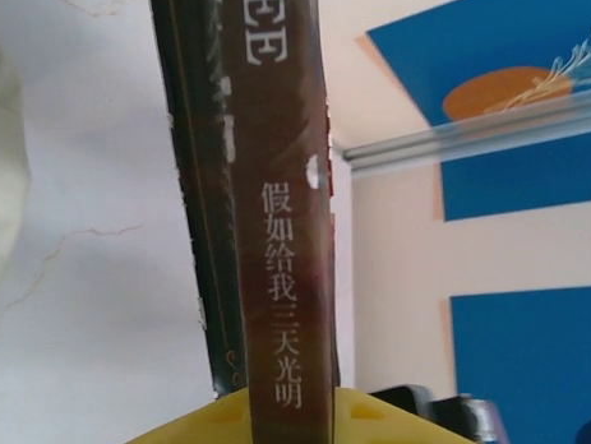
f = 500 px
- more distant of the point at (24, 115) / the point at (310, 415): The point at (24, 115)
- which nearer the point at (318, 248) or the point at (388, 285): The point at (318, 248)
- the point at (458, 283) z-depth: 71.3 cm
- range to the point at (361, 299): 77.6 cm
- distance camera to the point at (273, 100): 5.3 cm
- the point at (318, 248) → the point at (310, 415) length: 2.1 cm
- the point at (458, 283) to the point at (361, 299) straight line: 14.7 cm
